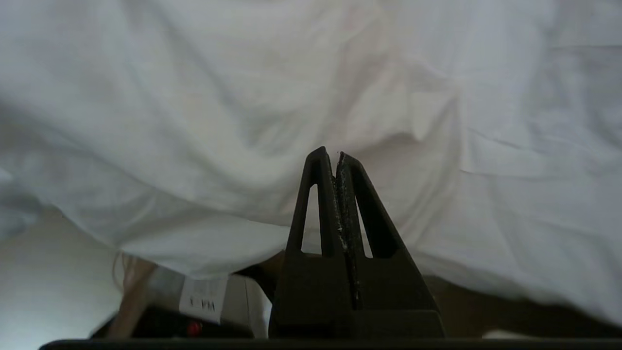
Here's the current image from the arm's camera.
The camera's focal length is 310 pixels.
What's the camera's distance to the spot at pixel column 476, row 218?
(a) 2.9 inches
(b) 19.5 inches
(c) 5.4 inches
(d) 10.3 inches
=> d
Camera-to-spot at pixel column 540, row 115 range?
(a) 16.8 inches
(b) 9.4 inches
=> b
I'd like the distance from the camera to the spot at pixel column 614, row 70.
(a) 12.0 inches
(b) 7.9 inches
(c) 18.2 inches
=> b
Am I right that the spot at pixel column 597, row 131 is closer to the camera than the spot at pixel column 450, row 277, or not?
(a) Yes
(b) No
=> a
